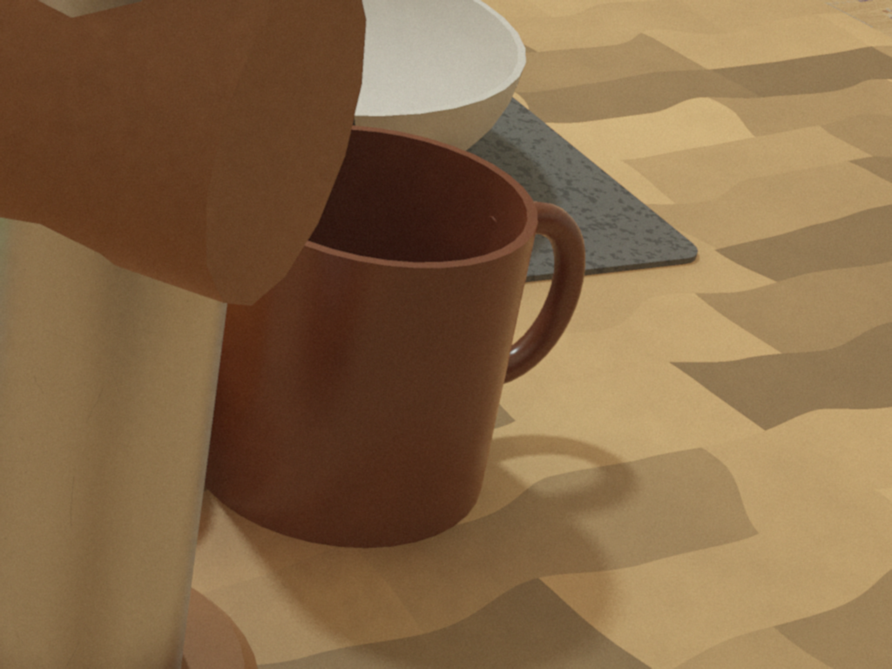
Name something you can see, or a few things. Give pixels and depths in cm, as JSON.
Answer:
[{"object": "mug", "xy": [387, 348], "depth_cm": 51.2}]

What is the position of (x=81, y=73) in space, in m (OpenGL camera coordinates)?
(-0.063, 0.045, -0.327)

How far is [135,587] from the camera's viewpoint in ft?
1.294

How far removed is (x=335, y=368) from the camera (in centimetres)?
51.4

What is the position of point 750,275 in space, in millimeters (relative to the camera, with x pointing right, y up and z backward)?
(119, 23, -743)

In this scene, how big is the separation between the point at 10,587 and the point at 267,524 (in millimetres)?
158

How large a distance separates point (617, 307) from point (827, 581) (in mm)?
164

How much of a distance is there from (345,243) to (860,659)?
0.198m

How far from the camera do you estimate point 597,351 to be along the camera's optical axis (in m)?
0.669

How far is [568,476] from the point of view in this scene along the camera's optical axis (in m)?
0.595

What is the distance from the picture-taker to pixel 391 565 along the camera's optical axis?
0.539 metres

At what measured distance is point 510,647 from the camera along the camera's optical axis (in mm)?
516

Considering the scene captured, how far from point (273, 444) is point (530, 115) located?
0.345m

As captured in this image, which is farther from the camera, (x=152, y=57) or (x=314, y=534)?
(x=314, y=534)

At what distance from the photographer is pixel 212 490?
554 mm

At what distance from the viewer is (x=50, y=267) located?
0.354 metres

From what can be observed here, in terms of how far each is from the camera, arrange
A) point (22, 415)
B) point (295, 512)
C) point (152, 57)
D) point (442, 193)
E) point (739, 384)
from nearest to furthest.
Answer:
point (152, 57)
point (22, 415)
point (295, 512)
point (442, 193)
point (739, 384)

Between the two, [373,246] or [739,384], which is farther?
[739,384]
